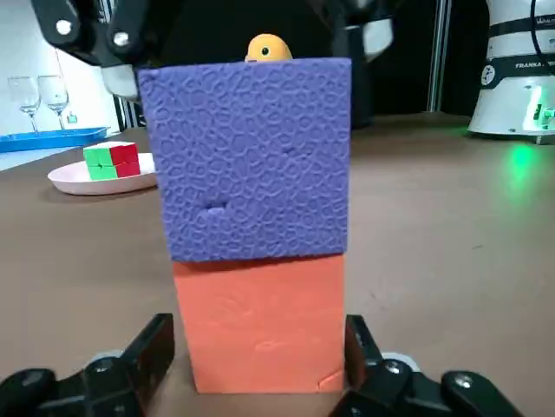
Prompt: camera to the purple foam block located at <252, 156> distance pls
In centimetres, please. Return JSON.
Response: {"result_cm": 10.7}

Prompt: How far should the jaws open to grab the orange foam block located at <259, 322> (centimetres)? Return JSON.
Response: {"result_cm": 6.1}

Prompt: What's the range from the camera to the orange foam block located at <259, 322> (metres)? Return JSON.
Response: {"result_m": 0.128}

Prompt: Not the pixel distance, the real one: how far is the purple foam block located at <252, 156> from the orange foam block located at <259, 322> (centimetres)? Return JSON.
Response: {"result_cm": 6.3}

